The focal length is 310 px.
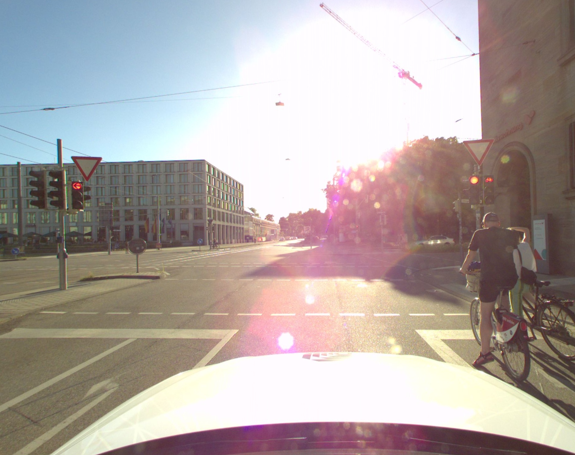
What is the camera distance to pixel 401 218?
146 feet

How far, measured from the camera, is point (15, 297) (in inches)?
348

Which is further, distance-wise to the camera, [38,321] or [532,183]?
[532,183]

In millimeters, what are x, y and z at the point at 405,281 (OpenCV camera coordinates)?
(4191, 1888, 10363)

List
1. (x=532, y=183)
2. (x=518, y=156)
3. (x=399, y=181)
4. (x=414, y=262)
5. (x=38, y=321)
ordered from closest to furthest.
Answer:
(x=38, y=321), (x=532, y=183), (x=518, y=156), (x=414, y=262), (x=399, y=181)

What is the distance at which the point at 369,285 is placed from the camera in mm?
9706

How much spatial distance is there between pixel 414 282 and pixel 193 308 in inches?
280

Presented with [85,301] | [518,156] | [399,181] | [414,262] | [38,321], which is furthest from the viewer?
[399,181]

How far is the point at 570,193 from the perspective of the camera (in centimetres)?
827

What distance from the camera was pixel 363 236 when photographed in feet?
248

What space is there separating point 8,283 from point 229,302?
10611 millimetres

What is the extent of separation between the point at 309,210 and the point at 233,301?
226ft

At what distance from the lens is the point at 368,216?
43.1 meters

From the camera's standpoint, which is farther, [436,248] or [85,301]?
[436,248]

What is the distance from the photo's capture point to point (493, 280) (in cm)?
332

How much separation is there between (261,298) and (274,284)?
88.5 inches

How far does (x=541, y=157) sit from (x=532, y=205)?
1.67 m

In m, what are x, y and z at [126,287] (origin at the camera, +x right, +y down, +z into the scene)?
(-5.05, 1.87, 10.37)

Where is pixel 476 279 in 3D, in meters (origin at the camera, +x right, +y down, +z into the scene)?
(2.36, 0.64, 3.56)

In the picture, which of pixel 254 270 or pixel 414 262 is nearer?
pixel 254 270

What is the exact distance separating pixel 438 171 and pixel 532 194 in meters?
32.2

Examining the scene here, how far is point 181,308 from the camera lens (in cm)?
711

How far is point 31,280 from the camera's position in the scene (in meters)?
13.7
